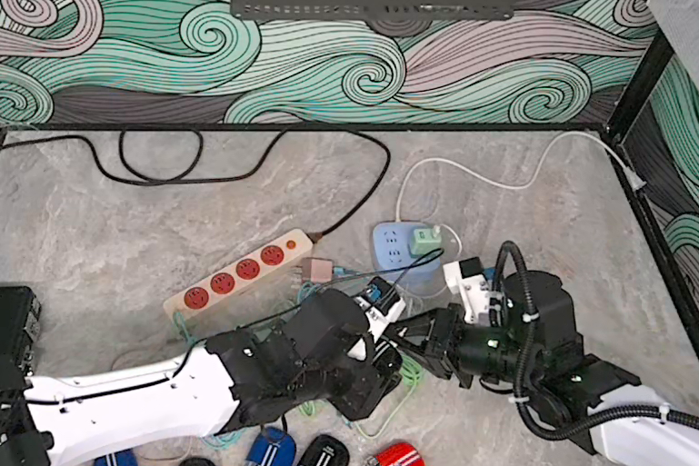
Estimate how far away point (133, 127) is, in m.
1.23
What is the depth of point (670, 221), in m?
1.13
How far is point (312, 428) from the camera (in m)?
0.88
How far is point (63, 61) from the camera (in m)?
1.16
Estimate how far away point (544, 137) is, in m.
1.23
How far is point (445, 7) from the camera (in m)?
0.92
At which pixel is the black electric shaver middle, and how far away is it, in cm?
(324, 461), 82.0 cm
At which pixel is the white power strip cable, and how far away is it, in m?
(635, 181), 1.190 m
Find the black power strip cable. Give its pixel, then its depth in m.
(148, 153), 1.208 m
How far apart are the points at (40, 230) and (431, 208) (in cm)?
65.3
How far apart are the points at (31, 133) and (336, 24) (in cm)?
60.5
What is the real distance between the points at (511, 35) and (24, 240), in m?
0.89
